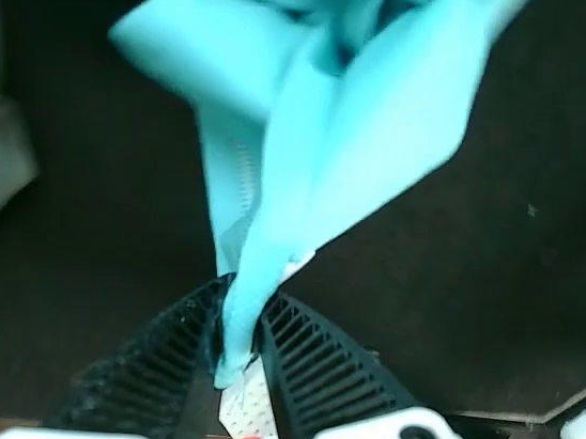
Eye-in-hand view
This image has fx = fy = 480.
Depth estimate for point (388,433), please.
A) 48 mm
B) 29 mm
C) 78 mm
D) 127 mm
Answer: C
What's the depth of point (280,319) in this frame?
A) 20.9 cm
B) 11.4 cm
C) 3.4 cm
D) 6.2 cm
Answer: B
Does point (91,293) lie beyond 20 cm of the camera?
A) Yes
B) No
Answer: A
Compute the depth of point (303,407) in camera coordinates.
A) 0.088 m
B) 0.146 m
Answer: A
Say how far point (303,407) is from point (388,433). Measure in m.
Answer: 0.017 m.
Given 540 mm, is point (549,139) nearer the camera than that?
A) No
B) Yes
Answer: B
